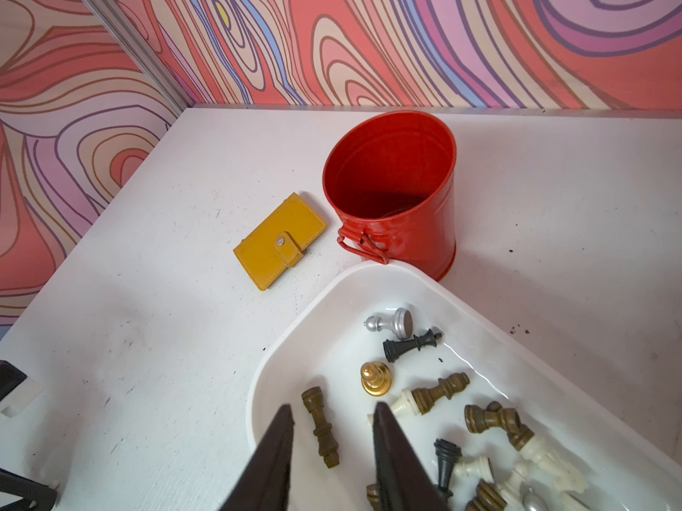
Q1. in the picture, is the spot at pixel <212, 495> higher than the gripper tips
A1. No.

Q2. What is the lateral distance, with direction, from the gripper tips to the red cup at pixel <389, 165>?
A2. Something like 4.7 centimeters to the right.

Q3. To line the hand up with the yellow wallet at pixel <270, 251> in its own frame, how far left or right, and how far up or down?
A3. The in-plane displacement from the gripper axis to the yellow wallet at pixel <270, 251> amounts to 8.0 centimeters to the left and 6.3 centimeters down.

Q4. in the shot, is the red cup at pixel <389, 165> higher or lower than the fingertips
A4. In the shot, the red cup at pixel <389, 165> appears higher than the fingertips.

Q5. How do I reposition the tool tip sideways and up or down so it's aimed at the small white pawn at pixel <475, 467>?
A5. Just 9.5 centimeters to the right and 12.0 centimeters down.

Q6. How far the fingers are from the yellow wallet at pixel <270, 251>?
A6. 26.8 centimeters, roughly.

